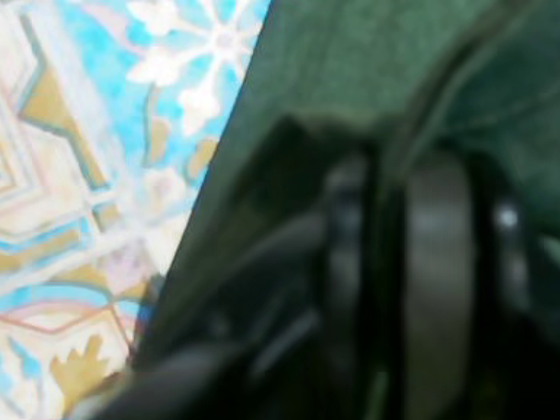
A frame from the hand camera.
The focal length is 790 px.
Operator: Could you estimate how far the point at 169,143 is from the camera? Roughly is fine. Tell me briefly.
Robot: The point at 169,143 is at a depth of 25cm.
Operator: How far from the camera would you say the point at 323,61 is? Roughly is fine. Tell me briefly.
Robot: The z-distance from the camera to the point at 323,61 is 26cm.
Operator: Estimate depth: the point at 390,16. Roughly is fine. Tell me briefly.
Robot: The point at 390,16 has a depth from the camera of 27cm.
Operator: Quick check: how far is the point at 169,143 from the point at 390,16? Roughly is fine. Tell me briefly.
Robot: The vector from the point at 169,143 to the point at 390,16 has a length of 9cm.
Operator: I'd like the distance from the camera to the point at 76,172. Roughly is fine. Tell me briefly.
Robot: The point at 76,172 lies at roughly 24cm from the camera.
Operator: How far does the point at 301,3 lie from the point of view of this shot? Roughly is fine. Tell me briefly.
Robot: Seen from the camera, the point at 301,3 lies at a depth of 27cm.
